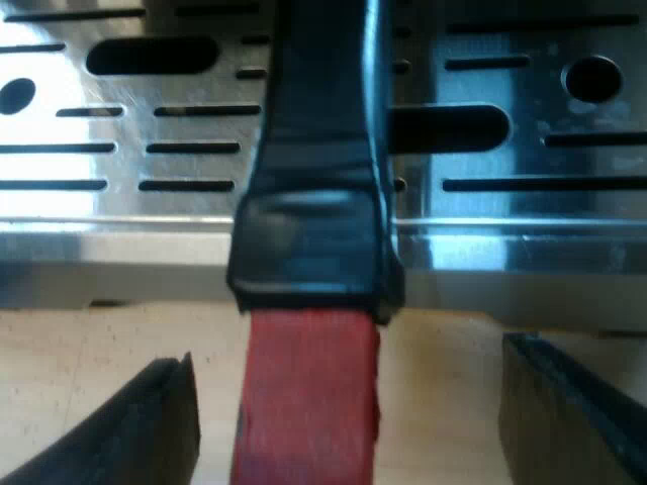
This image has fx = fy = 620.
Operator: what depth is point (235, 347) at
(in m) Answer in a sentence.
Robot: Relative to the camera, point (235, 347) sits at a depth of 0.262 m.
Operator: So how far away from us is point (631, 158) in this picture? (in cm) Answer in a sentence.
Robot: The camera is separated from point (631, 158) by 20.2 cm.
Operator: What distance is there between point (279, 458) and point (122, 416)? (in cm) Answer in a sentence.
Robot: The estimated distance from point (122, 416) to point (279, 458) is 2.5 cm.
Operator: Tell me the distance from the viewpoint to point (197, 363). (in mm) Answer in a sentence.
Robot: In camera coordinates, point (197, 363) has a depth of 262 mm.
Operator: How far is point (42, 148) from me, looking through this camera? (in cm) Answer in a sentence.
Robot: In camera coordinates, point (42, 148) has a depth of 24.7 cm.
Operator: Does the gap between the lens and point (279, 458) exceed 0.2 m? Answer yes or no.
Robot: no
